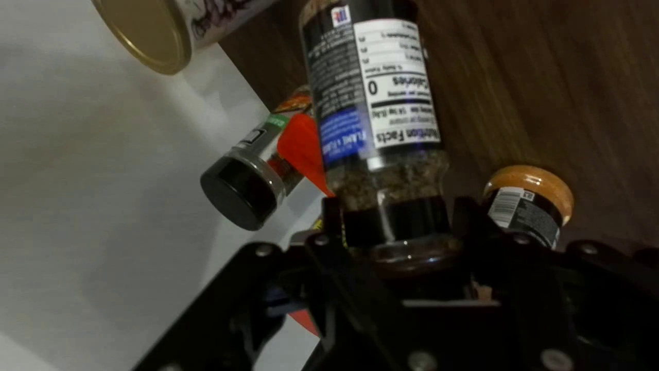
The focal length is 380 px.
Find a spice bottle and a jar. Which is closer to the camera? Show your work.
Spice bottle: pixel (250, 181), depth ≈ 25.4 cm
Jar: pixel (385, 161), depth ≈ 13.6 cm
Compare the depths: 13.6 < 25.4
Closer to the camera: jar
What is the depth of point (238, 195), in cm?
24.8
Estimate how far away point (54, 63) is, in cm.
34.9
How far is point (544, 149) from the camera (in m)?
0.235
